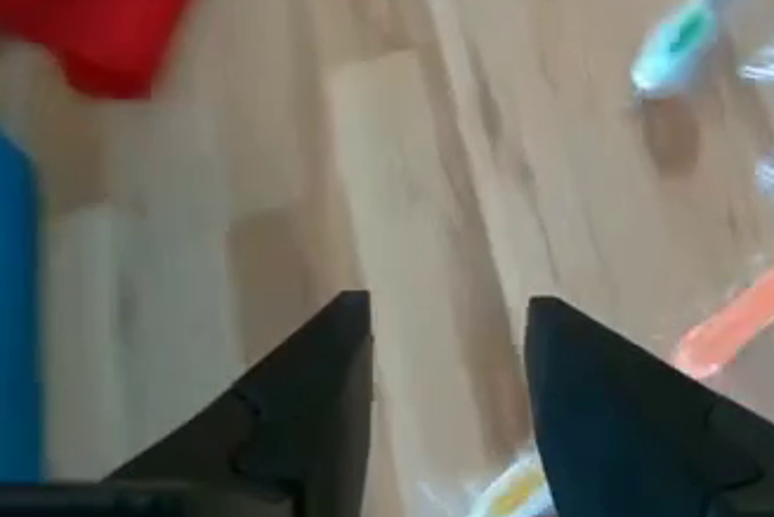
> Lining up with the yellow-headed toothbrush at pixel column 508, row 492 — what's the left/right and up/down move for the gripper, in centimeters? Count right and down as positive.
2.6, 9.5
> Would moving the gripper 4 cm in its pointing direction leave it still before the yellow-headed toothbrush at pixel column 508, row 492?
Yes.
